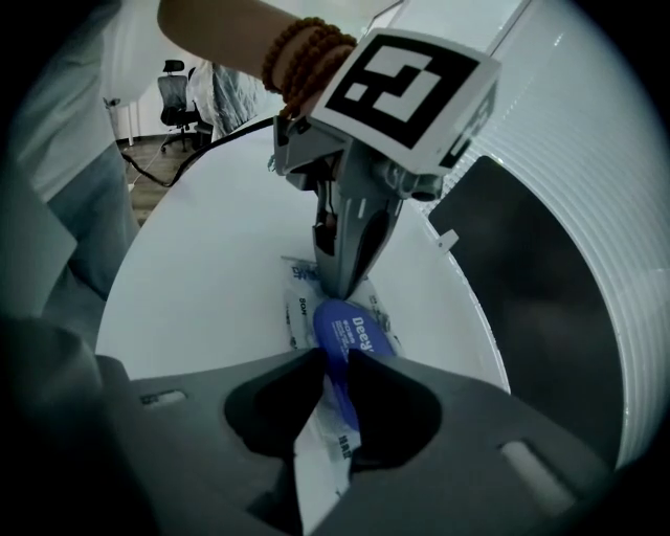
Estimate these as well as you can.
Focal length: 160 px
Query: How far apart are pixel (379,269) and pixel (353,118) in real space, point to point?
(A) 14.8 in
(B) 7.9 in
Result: B
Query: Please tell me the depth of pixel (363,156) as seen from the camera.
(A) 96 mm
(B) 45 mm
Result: A
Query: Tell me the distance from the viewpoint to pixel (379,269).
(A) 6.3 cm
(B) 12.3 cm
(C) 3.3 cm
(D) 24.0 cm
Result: D
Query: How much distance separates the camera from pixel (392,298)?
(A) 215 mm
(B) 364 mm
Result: A
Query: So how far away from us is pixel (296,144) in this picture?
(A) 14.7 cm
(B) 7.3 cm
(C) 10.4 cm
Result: C
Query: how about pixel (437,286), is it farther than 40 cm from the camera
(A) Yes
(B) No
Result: B
